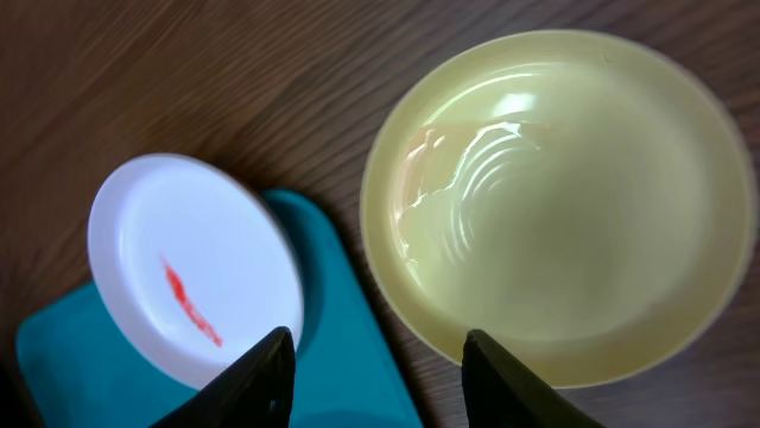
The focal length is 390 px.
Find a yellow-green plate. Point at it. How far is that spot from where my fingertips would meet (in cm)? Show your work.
Where the fingertips would meet: pixel (375, 354), depth ≈ 9.5 cm
Yellow-green plate: pixel (558, 203), depth ≈ 21.8 cm
Forward = object depth - fingertip depth = 21.8 - 9.5 = 12.3 cm
Right of the fingertips ≈ 10.3 cm
Down from the fingertips ≈ -4.0 cm
Total distance = √(forward² + right² + down²) = √(12.3² + 10.3² + (-4.0)²) = 16.5 cm
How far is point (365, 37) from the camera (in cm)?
24.3
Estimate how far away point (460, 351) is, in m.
0.234
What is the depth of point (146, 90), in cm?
31.2
